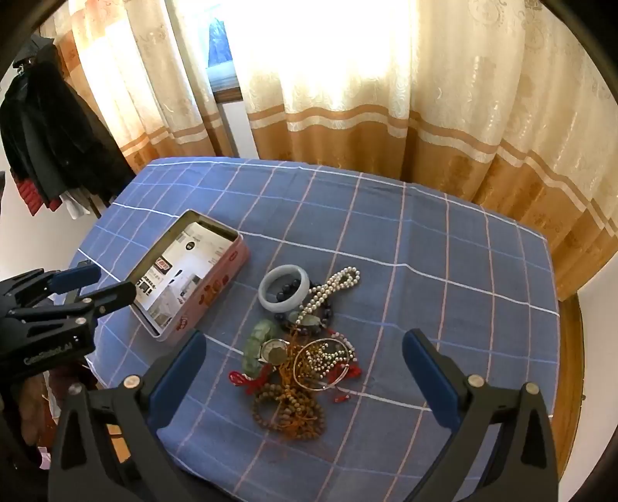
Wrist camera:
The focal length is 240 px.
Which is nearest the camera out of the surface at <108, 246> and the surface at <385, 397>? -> the surface at <385, 397>
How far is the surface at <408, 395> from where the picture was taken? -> 9.1 inches
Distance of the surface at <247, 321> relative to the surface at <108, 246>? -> 17.4 inches
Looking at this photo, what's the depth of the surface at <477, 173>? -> 21.5 inches
